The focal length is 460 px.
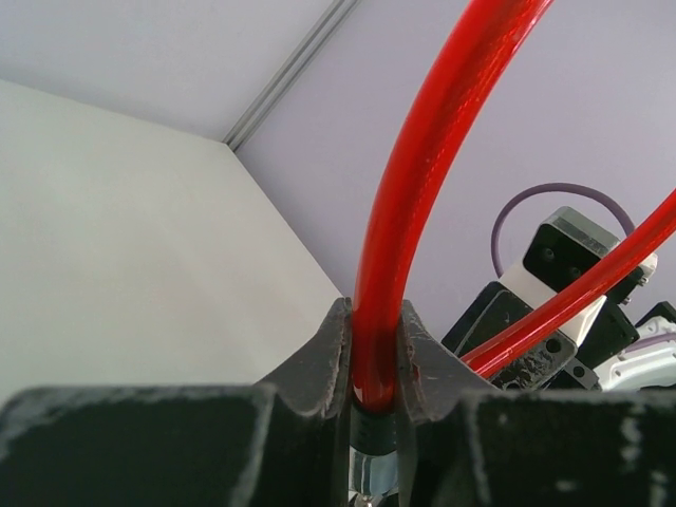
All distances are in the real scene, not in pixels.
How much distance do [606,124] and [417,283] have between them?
42.8 cm

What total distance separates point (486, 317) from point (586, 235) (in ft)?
0.231

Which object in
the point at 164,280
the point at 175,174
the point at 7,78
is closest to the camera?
the point at 164,280

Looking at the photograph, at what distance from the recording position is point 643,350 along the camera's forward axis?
0.414 meters

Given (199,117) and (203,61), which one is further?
(199,117)

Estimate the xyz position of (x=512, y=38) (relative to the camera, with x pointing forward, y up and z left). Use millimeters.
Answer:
(77, 38, -31)

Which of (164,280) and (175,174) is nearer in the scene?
(164,280)

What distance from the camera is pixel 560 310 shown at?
16.7 cm

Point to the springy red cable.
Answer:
[429,138]

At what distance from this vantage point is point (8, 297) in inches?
17.03

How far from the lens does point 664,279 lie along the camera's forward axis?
675mm

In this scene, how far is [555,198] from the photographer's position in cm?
74.6

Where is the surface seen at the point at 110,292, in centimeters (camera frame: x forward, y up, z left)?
(51.3, -4.1, 24.3)

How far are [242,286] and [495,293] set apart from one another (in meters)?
0.493

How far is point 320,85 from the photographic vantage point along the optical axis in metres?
0.953

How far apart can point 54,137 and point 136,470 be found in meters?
0.718

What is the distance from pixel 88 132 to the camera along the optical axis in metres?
0.691

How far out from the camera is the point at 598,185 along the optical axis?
715 millimetres
